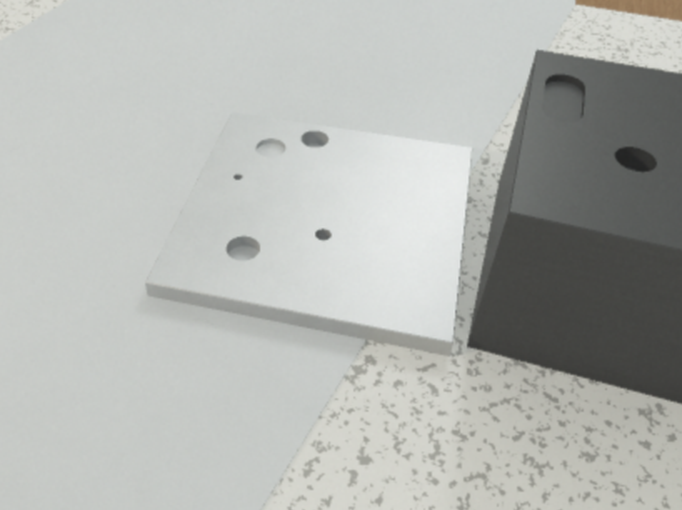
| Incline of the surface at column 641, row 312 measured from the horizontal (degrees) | 90 deg |
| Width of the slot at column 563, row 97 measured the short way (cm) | 1.5 centimetres |
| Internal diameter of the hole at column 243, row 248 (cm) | 1.5 centimetres |
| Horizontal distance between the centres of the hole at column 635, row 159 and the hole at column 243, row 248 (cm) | 14.0 centimetres |
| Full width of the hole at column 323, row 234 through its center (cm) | 0.7 centimetres |
